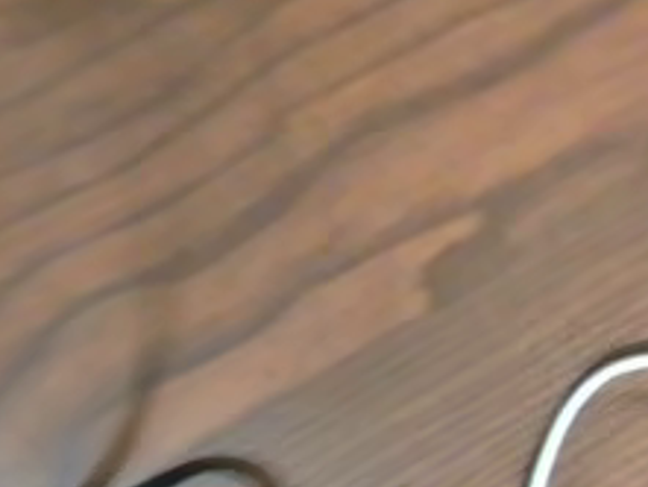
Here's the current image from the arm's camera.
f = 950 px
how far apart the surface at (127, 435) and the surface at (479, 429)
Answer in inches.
3.6
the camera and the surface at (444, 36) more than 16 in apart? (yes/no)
No
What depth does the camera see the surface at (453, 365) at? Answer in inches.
10.0
